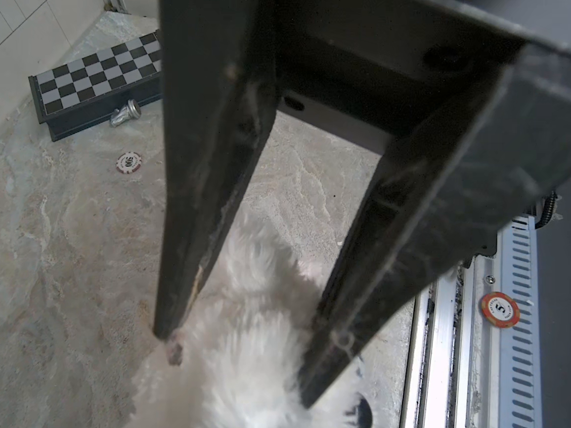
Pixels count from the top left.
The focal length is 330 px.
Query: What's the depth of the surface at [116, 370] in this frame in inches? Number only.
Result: 14.0
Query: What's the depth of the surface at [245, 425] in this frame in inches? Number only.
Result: 2.8
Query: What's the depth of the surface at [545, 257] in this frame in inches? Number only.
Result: 17.8
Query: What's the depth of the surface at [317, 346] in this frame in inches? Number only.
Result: 3.1
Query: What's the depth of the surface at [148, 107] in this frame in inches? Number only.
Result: 23.0
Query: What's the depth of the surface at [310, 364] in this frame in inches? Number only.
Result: 3.1
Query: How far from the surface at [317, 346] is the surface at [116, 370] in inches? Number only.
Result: 14.7
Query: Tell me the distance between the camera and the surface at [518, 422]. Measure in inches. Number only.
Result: 13.8
